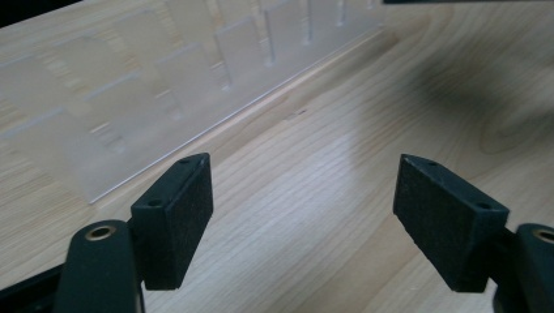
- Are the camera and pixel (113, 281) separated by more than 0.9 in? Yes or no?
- Yes.
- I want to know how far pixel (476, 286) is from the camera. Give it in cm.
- The estimated depth of pixel (476, 286) from the camera is 8.1 cm.
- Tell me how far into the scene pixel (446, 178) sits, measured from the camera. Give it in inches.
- From the viewpoint of this photo, pixel (446, 178) is 3.6 in away.
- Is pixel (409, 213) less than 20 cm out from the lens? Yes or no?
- Yes.
